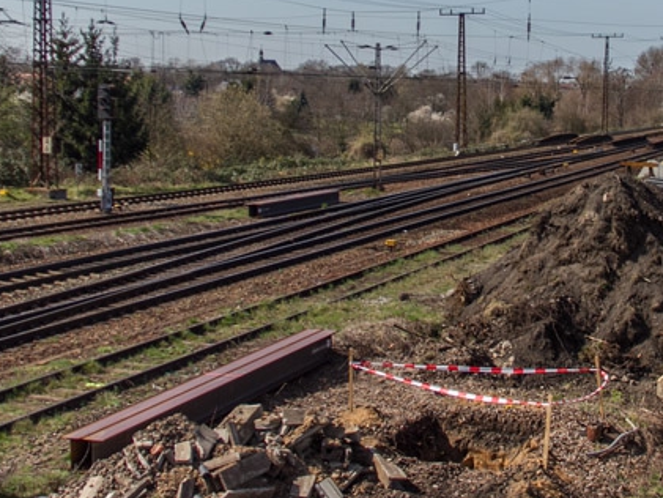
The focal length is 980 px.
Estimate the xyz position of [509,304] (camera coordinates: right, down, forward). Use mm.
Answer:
(2941, 921, 16075)

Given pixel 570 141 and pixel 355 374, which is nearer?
pixel 355 374

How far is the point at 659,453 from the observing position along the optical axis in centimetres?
1109

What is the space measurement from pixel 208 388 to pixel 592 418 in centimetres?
471

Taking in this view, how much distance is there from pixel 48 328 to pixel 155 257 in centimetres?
704

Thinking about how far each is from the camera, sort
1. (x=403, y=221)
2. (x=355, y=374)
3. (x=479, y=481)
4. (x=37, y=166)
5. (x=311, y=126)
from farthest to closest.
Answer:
(x=311, y=126)
(x=37, y=166)
(x=403, y=221)
(x=355, y=374)
(x=479, y=481)

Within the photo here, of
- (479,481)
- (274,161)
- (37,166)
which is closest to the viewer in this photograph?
(479,481)

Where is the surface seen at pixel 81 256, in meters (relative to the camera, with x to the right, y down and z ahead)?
(-5.64, 0.13, 23.18)

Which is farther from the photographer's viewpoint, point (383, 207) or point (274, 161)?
point (274, 161)

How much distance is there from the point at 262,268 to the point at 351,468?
499 inches

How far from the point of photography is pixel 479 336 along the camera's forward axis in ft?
50.9

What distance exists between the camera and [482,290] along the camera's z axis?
1792cm

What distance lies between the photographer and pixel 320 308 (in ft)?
60.5

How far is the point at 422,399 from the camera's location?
42.2 feet

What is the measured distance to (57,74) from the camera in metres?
39.9

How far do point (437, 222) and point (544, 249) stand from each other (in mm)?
12034

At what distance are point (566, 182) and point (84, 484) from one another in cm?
3377

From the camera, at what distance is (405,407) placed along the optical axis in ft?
41.0

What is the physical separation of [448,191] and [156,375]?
76.7ft

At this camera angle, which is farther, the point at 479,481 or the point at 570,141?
the point at 570,141

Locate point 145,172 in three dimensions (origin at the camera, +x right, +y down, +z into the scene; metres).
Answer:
(-7.19, -3.03, 39.32)

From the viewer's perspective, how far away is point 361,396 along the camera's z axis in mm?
13057

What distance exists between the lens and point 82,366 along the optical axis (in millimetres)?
14406
